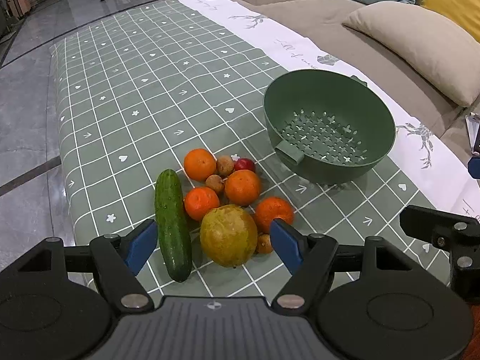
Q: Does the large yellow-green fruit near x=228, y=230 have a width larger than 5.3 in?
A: No.
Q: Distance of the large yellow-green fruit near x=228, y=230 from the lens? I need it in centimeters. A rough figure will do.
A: 26 cm.
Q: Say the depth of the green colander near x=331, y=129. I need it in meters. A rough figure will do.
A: 0.41 m.
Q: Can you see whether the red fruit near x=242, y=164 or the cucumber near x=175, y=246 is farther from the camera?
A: The red fruit.
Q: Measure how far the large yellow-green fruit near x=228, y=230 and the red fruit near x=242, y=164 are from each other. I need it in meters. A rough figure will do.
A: 0.11 m.
